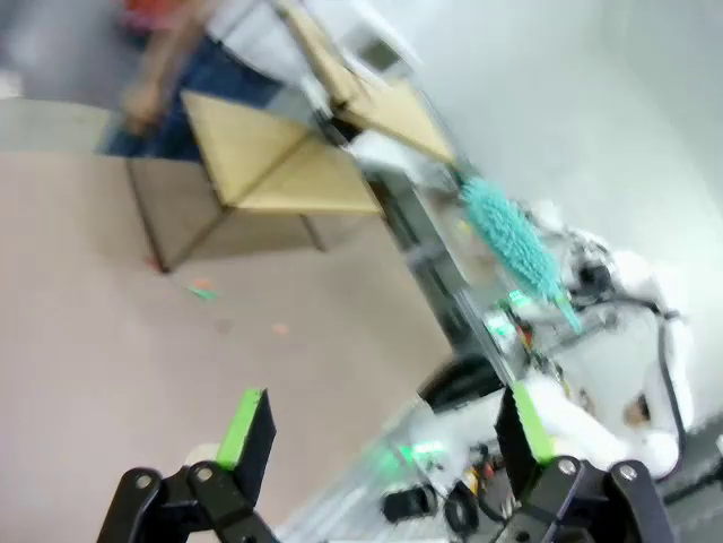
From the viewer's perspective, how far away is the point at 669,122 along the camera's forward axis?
2571 mm

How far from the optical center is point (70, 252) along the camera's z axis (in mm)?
420

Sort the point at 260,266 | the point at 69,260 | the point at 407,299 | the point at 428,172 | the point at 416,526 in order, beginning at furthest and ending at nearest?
1. the point at 428,172
2. the point at 407,299
3. the point at 416,526
4. the point at 260,266
5. the point at 69,260

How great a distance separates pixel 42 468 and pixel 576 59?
4.084m

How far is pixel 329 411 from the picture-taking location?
2.162ft

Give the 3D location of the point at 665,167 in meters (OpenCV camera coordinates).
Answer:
(2.518, -0.905, 2.637)

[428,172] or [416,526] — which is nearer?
[416,526]

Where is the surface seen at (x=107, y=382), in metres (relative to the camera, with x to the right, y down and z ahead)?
(-0.288, 0.120, 0.393)

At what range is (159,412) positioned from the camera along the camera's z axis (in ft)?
1.411

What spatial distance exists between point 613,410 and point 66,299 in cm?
405.7

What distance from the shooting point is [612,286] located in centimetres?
82.9

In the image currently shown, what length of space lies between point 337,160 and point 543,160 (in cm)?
304.9

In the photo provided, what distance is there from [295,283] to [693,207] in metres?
3.400

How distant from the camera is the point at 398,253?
119.3 centimetres

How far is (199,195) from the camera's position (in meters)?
0.658

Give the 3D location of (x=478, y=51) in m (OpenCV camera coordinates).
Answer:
(0.883, -1.704, 2.682)

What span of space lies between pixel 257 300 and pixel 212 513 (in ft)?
1.950

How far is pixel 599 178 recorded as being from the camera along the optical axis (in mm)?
2980

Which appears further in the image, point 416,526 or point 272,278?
point 416,526

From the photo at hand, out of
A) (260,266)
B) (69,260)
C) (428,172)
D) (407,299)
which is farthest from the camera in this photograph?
(428,172)

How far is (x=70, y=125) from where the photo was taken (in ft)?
4.281

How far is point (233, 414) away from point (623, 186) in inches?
136.25

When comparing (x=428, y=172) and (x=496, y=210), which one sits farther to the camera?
(x=428, y=172)
